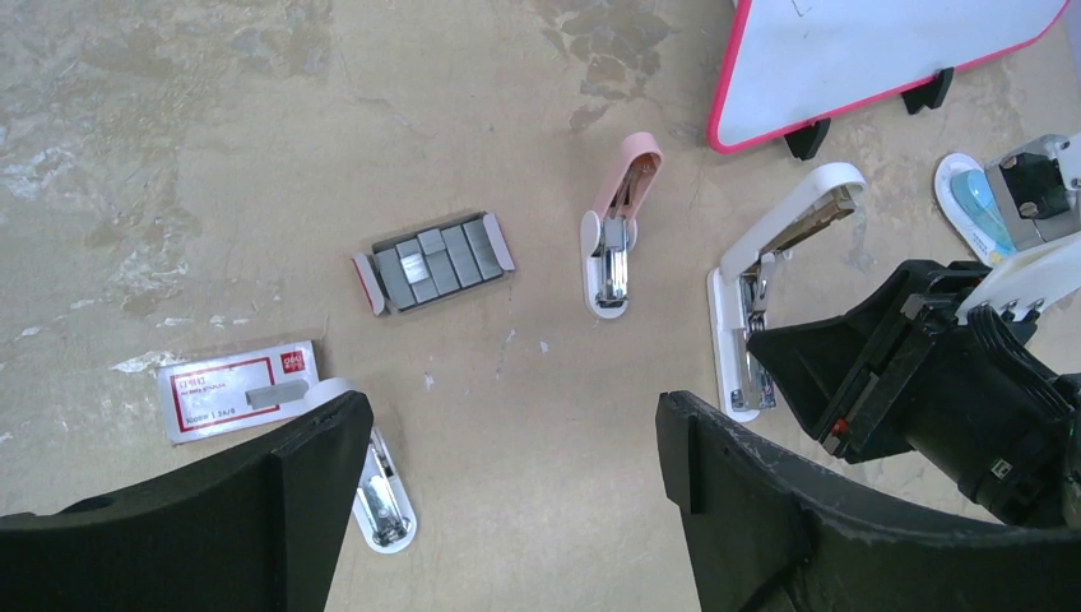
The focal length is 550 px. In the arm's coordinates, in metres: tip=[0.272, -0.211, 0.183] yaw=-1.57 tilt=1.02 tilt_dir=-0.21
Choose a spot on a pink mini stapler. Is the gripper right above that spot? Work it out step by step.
Pink mini stapler: pixel (609, 226)
Going straight down, the gripper lands at: (434, 401)
Error right in the image ≈ 0.097 m
Error up in the image ≈ 0.104 m
Image right, in the arm's axes = (cos(yaw), sin(yaw)) = (cos(-1.57), sin(-1.57)) = (0.001, -1.000)
Image up, in the arm's axes = (-sin(yaw), cos(yaw)) = (1.000, 0.001)
Move = error right × image right + error up × image up = 0.097 × (0.001, -1.000) + 0.104 × (1.000, 0.001) = (0.104, -0.097) m
Goal = tip + move = (0.272, -0.211) + (0.104, -0.097) = (0.376, -0.308) m
Length of the move = √(0.104² + (-0.097)²) = 0.142 m
Lined up (within 0.02 m)? 0.142 ≥ 0.02, so no
